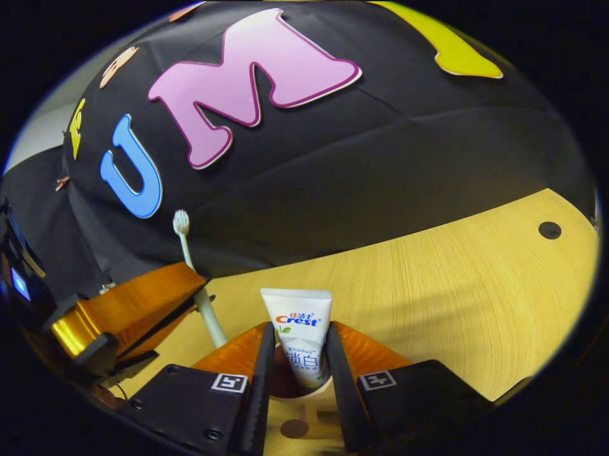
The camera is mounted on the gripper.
Query: Seen from the camera, which is farther off, the point at (265, 200) or the point at (320, 170)?
Result: The more distant is the point at (265, 200).
Query: Which one's nearer, the point at (252, 362) or the point at (226, 313)?
Result: Closer: the point at (252, 362)
Query: Length of the straight line joining the point at (226, 313) and the point at (142, 122)? A rough figure will do.
Result: Around 22 inches, point to point.
Query: Depth to the point at (177, 337), please. A rough figure will do.
Result: Looks like 15 inches.
Query: I'm trying to tell which is farther from the camera, the point at (142, 122) or the point at (333, 91).
Result: My answer is the point at (142, 122).
Query: How far apart, point to point, are the point at (265, 200) and the point at (177, 337)? A rough figure will do.
Result: Straight line: 19 inches.
